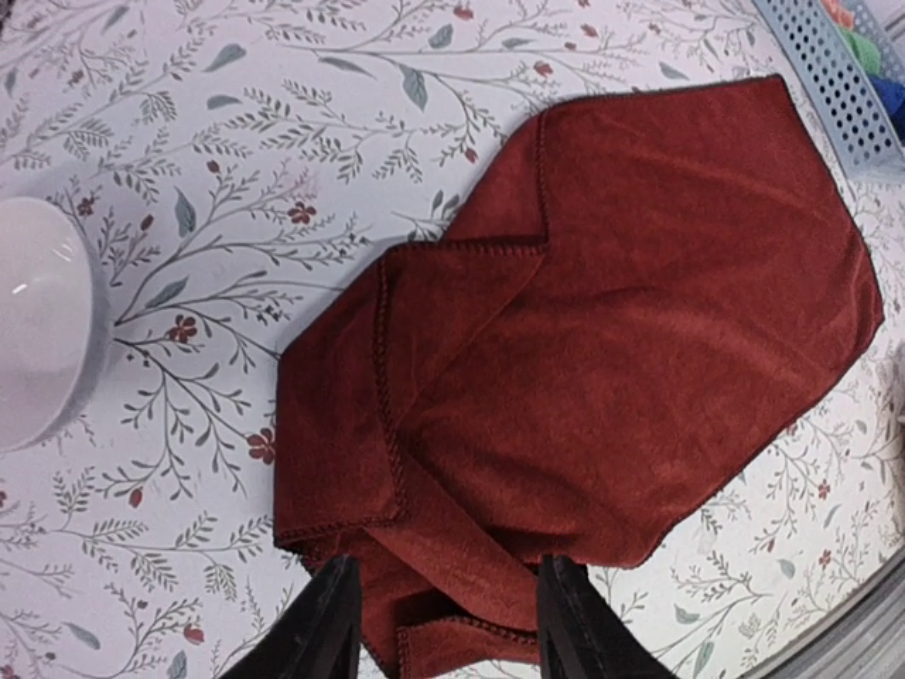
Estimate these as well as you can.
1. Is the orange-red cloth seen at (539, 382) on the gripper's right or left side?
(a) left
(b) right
b
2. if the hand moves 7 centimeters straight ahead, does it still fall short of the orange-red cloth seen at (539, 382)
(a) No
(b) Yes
b
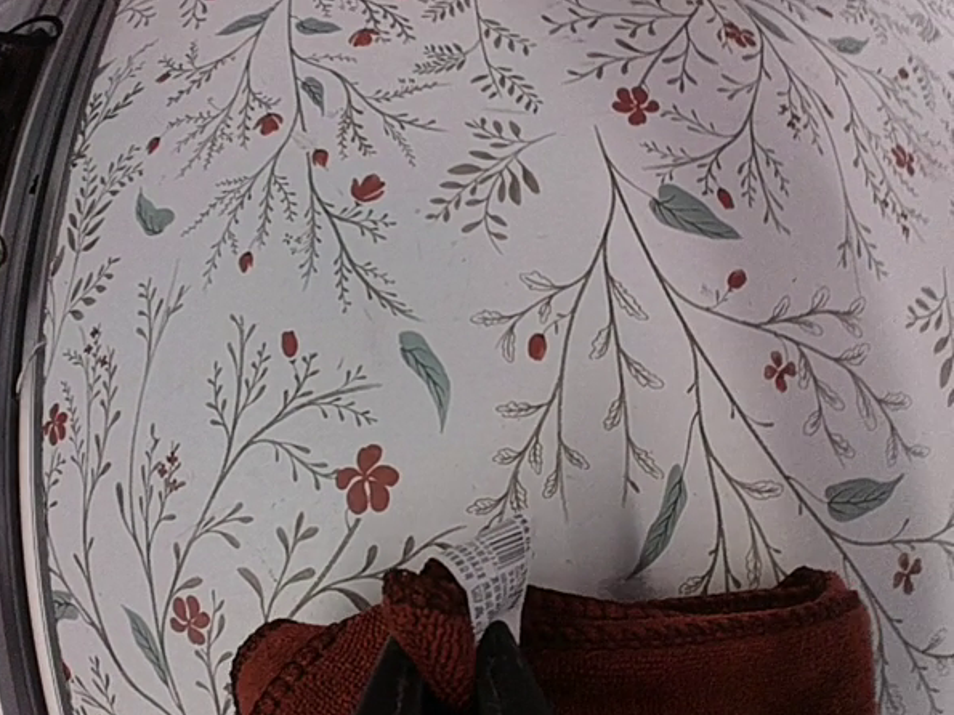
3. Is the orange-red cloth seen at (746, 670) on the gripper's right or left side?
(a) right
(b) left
a
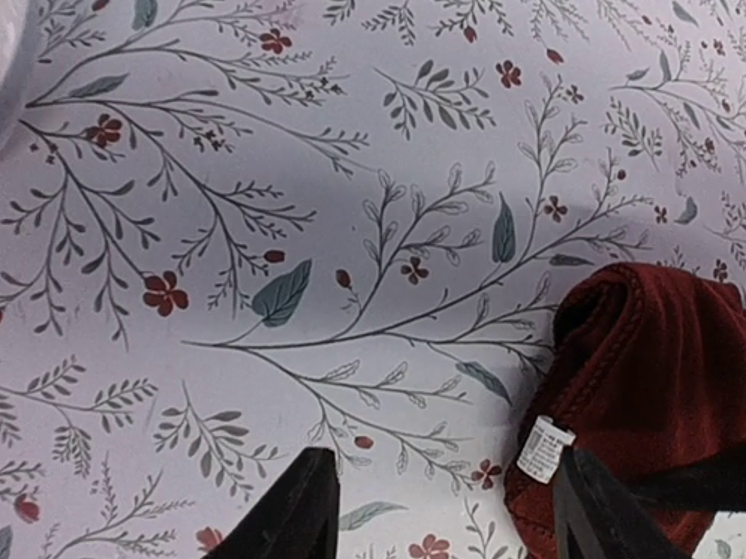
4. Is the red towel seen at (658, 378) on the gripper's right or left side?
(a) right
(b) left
a
